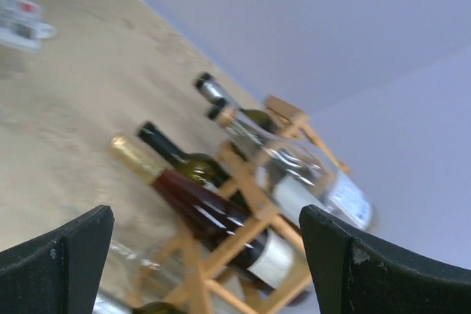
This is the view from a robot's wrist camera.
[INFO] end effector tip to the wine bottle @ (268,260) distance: 10.6 inches.
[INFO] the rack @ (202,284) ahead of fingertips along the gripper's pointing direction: 1.4 inches.
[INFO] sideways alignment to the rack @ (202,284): Left by 0.2 inches.
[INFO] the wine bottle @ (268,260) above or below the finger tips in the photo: Below.
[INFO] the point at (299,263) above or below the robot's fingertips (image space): Below.
